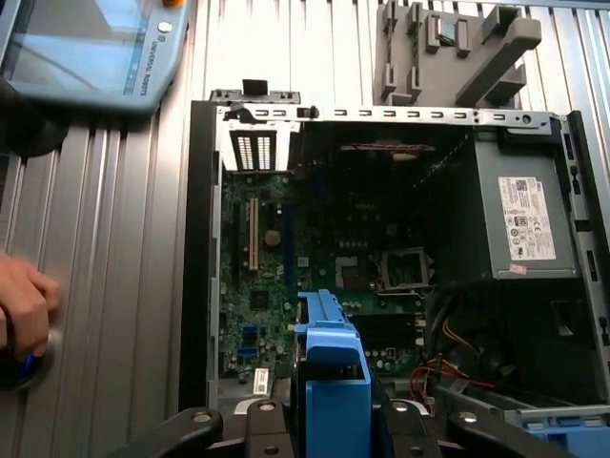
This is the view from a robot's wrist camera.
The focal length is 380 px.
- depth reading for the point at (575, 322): 324 millimetres
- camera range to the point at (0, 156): 476 millimetres
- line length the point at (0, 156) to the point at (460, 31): 658 millimetres
